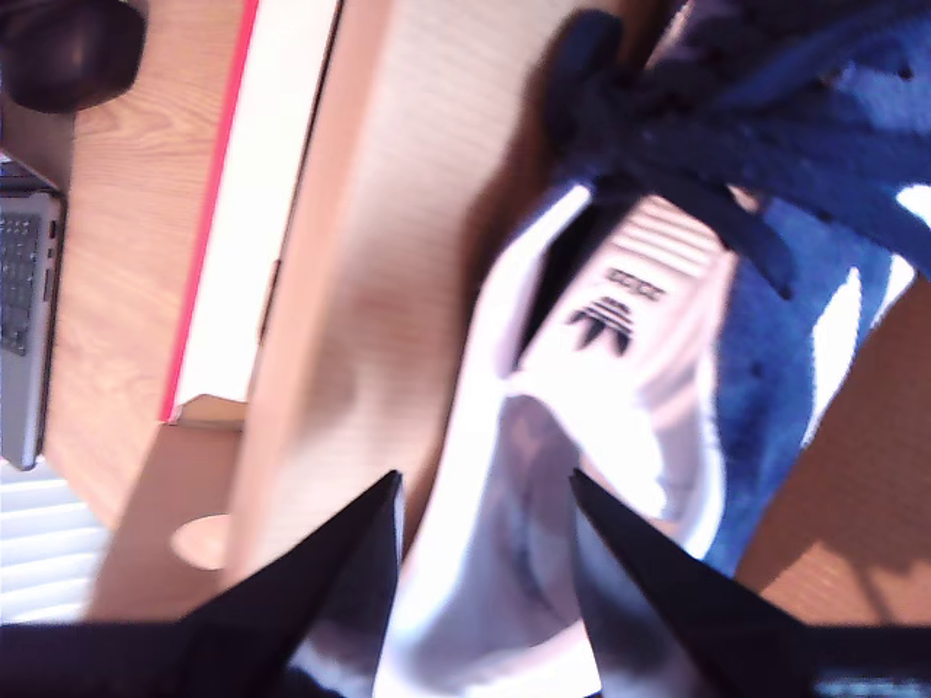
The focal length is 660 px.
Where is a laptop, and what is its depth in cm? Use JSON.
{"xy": [22, 322], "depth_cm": 55.1}
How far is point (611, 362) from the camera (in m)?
0.145
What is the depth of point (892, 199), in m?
0.117
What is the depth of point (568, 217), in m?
0.153
